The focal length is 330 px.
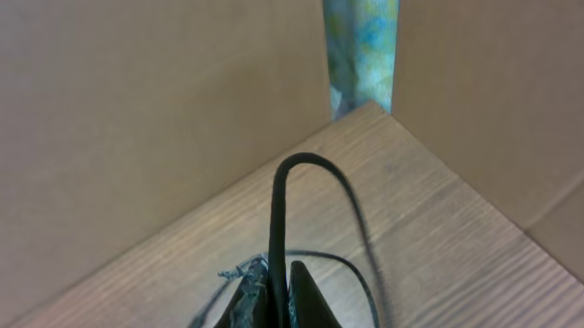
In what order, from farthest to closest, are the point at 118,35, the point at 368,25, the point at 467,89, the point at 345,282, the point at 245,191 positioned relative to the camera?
the point at 245,191
the point at 368,25
the point at 345,282
the point at 467,89
the point at 118,35

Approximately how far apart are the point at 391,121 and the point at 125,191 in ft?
1.132

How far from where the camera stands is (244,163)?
0.431 meters

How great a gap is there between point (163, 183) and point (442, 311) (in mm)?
326

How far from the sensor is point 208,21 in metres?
0.272

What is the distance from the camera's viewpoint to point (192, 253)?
1.331 ft

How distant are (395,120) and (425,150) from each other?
60mm

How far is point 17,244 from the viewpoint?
32.1 cm

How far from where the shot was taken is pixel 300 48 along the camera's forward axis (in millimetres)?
348

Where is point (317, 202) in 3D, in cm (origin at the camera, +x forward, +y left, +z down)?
(41.1, -3.2, 4.8)

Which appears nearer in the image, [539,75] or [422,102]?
[539,75]

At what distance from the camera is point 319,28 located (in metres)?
0.344

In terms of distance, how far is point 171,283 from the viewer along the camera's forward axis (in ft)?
1.283

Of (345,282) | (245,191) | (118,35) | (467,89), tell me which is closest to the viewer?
(118,35)

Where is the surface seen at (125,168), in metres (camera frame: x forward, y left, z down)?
(0.330, 0.171, 0.005)

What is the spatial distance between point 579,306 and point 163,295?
1.404 feet

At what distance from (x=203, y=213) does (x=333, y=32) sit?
0.279 m

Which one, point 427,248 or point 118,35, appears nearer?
point 118,35

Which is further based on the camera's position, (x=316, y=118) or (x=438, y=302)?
(x=316, y=118)

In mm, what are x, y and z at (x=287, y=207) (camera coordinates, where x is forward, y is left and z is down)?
(414, 6, 55)

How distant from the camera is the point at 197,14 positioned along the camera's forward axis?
10.37 inches

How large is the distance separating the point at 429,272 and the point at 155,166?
12.33 inches

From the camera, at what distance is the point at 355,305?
0.344m
